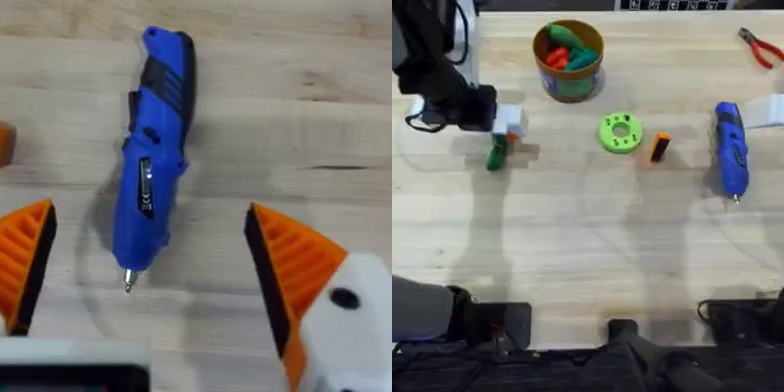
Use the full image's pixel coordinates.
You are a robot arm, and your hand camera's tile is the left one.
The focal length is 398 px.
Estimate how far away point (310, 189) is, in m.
0.362
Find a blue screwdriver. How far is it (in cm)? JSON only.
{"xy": [154, 163], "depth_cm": 32.3}
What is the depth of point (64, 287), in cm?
37.3
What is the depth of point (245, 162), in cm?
36.2
